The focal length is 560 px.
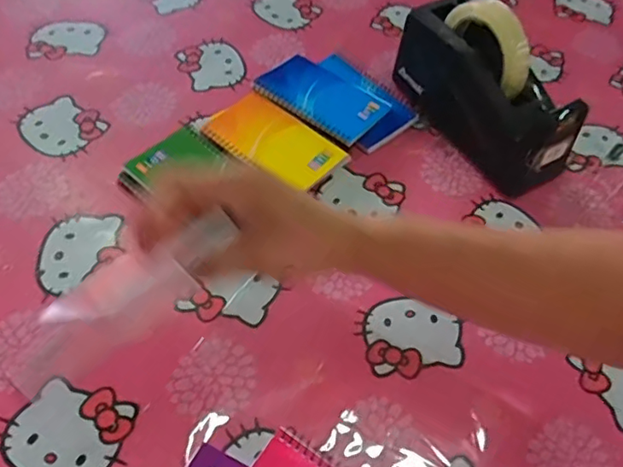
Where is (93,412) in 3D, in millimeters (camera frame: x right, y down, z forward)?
(-159, 131, 411)

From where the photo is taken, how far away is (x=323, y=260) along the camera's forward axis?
0.32m

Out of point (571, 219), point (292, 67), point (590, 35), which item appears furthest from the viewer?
point (590, 35)

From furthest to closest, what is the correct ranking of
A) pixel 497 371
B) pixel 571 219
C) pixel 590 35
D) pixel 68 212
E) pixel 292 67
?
1. pixel 590 35
2. pixel 292 67
3. pixel 571 219
4. pixel 68 212
5. pixel 497 371

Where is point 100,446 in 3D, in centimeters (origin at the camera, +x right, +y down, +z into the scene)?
(-15.0, 15.1, 39.9)

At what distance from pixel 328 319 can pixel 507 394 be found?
0.500 ft

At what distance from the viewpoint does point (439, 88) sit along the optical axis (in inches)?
23.00

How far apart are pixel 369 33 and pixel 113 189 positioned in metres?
0.37

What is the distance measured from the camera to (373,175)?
1.846 ft

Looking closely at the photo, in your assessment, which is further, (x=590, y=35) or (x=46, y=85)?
(x=590, y=35)

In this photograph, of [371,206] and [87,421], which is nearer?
[87,421]

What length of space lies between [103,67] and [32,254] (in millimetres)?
251

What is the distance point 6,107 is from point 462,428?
0.53m

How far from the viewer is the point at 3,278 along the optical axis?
1.531 feet

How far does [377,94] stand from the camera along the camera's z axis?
2.022ft

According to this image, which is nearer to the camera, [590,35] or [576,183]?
[576,183]

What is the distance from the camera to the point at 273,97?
0.59 metres

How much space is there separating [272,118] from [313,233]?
0.31m

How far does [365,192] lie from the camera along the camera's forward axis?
552 mm

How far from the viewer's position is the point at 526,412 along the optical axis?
43.6 centimetres

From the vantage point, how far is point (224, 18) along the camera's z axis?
0.69 m

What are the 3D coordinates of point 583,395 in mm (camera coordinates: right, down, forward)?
(215, 128, 446)

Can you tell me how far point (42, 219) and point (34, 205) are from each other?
1.9 centimetres
